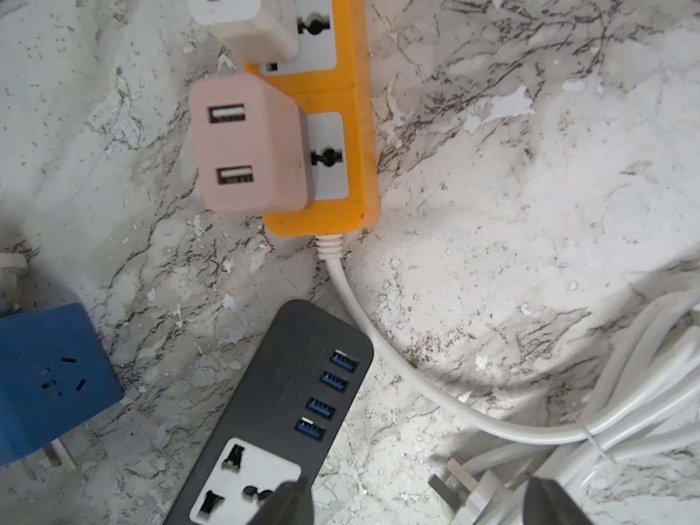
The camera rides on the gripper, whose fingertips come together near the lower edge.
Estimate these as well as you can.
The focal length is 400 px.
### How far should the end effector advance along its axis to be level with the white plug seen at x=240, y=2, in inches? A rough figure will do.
4

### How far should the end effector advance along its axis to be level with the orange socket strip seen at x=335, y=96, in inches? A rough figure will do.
5

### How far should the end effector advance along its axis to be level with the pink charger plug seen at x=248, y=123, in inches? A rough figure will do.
3

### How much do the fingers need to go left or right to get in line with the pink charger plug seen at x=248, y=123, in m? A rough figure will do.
0.05 to the left

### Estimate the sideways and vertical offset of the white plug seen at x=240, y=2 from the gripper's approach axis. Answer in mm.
56 to the left, 106 up

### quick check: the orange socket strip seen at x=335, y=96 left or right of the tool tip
left

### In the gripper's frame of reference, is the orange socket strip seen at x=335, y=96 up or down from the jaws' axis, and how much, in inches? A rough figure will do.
3 up

